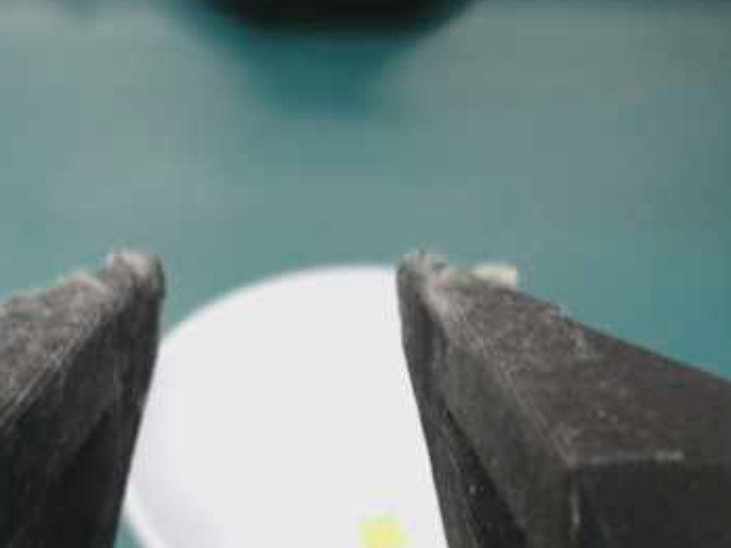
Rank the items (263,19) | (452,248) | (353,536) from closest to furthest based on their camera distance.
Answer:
(353,536)
(452,248)
(263,19)

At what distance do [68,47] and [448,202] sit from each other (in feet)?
0.769

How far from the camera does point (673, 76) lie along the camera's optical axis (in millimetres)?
704

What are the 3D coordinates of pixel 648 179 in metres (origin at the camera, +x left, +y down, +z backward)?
(-0.129, -0.043, -0.630)

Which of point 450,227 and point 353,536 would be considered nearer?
point 353,536

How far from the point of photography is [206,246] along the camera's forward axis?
582 millimetres

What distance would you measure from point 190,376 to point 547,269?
0.627 feet

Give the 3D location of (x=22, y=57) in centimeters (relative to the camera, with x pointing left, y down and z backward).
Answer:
(17.9, -11.3, -70.2)

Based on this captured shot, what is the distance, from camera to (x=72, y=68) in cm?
69.4

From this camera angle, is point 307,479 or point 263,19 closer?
point 307,479

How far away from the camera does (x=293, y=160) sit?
2.082ft

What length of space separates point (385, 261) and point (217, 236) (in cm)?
7.4

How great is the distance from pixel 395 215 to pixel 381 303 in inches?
5.40

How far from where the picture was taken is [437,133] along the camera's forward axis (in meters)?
0.656

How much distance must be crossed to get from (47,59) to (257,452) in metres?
0.328

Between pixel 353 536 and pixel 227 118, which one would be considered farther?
pixel 227 118

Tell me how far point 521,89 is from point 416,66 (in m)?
0.056

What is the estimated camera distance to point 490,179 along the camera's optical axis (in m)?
0.627

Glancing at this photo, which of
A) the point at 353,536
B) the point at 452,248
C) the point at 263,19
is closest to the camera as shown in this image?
the point at 353,536

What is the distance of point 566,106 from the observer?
679 millimetres

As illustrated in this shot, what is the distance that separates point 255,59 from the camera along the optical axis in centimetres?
70.7

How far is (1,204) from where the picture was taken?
0.601 m

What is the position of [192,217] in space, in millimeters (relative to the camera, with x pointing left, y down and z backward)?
(76, -25, -598)
